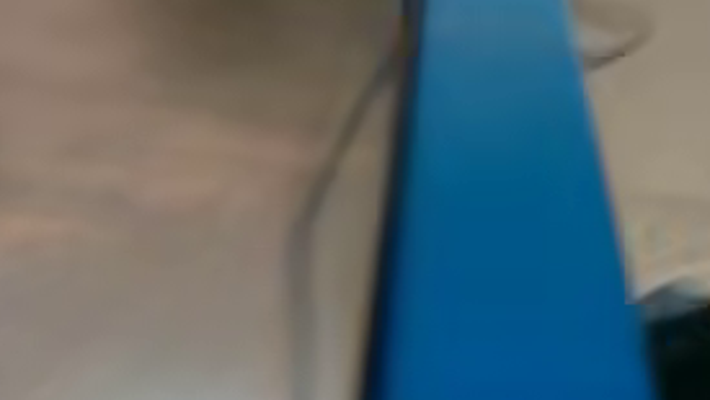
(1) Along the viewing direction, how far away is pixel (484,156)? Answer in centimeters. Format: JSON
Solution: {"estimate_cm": 6.9}
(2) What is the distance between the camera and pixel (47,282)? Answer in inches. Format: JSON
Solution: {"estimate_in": 10.1}
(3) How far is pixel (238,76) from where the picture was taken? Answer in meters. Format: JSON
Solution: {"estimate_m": 0.342}
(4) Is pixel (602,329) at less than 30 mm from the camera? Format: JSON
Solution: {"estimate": false}
